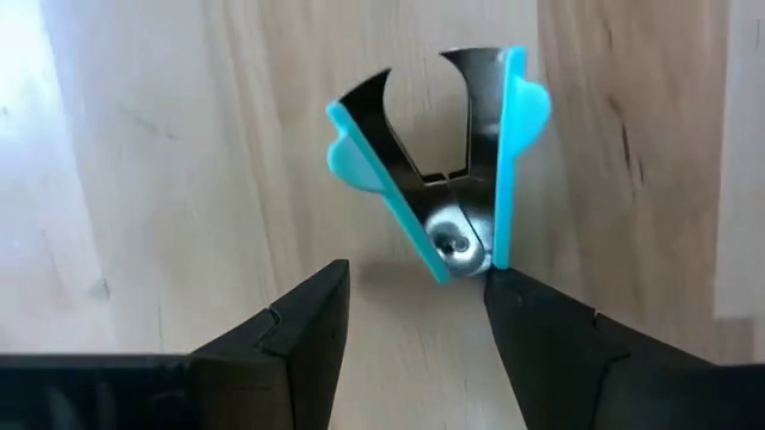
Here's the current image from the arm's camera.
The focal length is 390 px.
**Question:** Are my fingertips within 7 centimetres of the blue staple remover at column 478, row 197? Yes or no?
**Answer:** yes

